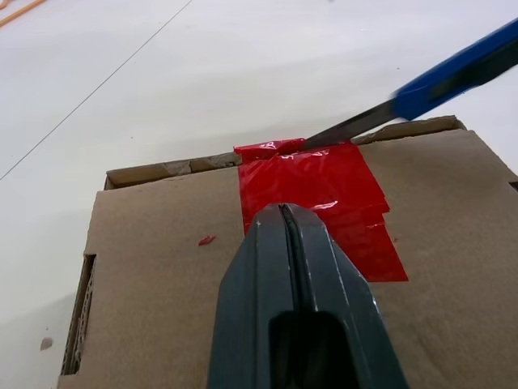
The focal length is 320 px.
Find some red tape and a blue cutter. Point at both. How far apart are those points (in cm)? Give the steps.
Red tape: pixel (329, 181), depth ≈ 11.6 cm
Blue cutter: pixel (491, 56), depth ≈ 10.2 cm
Gap across the image ≈ 6.3 cm
Depth gap = 11.6 - 10.2 = 1.4 cm
Distance = √(gap across the image² + depth gap²) = √(6.3² + 1.4²) = 6.5 cm
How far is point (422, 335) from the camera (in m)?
0.081
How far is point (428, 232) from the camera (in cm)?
10.2
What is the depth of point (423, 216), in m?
0.105
